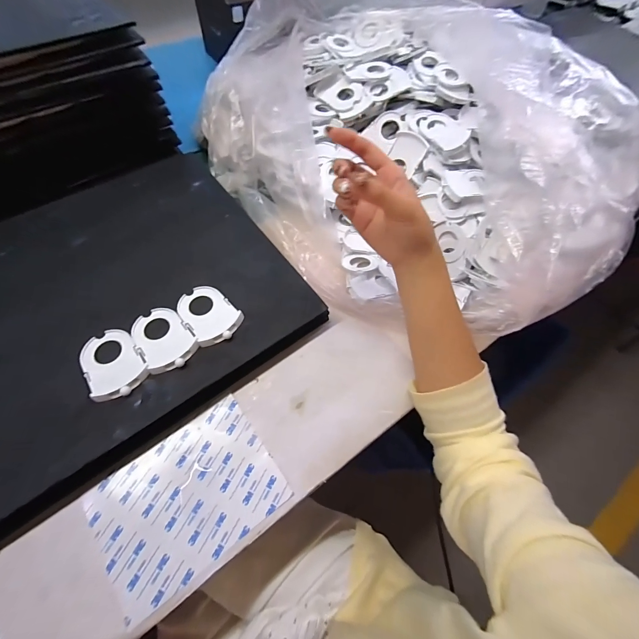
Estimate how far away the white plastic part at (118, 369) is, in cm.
34.8
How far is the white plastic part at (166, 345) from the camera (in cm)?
36.3
